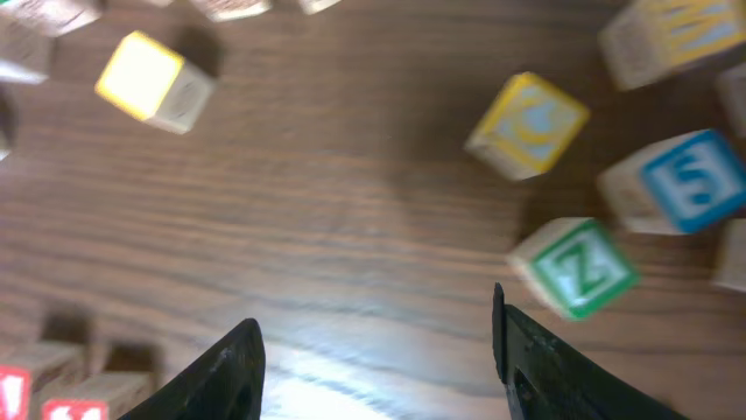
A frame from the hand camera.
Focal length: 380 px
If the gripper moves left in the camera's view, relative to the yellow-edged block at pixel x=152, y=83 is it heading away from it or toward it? Toward it.
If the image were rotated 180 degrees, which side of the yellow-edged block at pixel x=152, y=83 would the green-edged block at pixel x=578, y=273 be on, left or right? Left.
